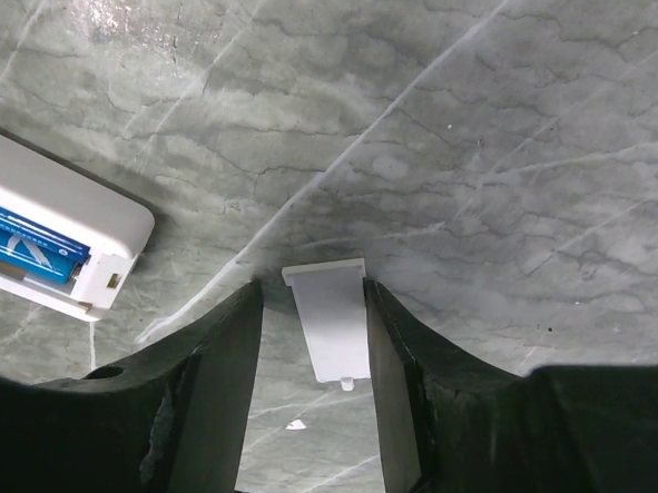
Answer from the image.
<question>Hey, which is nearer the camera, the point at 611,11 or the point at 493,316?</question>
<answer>The point at 611,11.</answer>
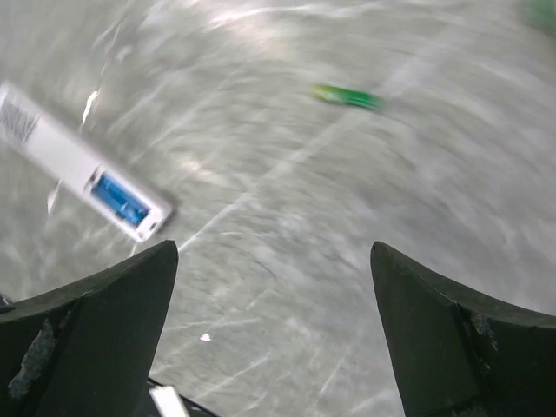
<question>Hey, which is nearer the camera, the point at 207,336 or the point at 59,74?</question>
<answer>The point at 59,74.</answer>
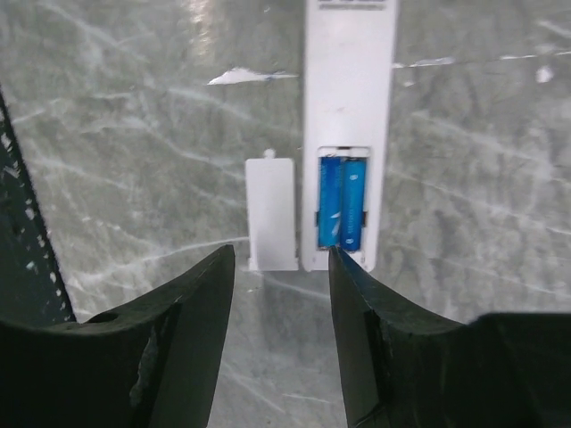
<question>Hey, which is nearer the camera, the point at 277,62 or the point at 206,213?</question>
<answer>The point at 277,62.</answer>
